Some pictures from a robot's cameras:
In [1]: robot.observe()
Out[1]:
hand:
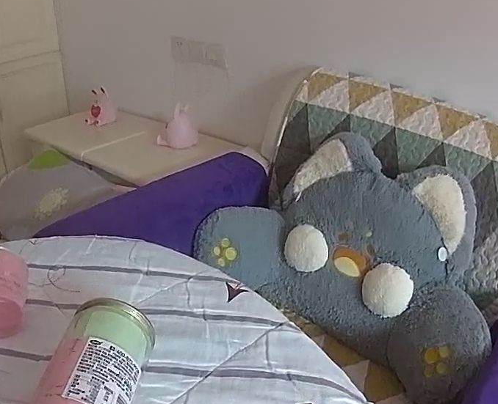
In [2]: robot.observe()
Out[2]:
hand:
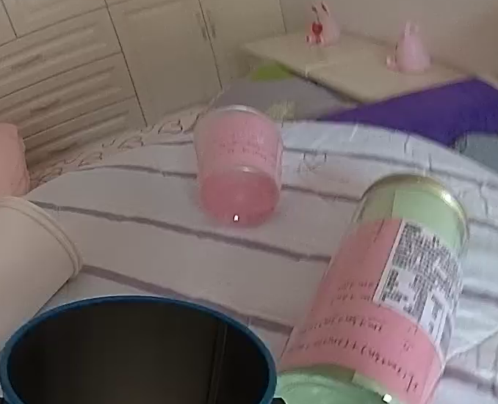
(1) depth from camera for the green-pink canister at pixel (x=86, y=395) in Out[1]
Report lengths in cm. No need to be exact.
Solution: 24
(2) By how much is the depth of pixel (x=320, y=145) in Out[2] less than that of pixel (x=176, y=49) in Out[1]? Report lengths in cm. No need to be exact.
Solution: 112
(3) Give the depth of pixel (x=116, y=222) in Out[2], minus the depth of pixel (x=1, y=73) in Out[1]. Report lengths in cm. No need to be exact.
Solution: -146
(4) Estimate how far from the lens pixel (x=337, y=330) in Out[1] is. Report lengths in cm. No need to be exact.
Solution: 80
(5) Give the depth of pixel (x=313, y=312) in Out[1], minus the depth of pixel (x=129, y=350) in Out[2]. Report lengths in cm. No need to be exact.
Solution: 69
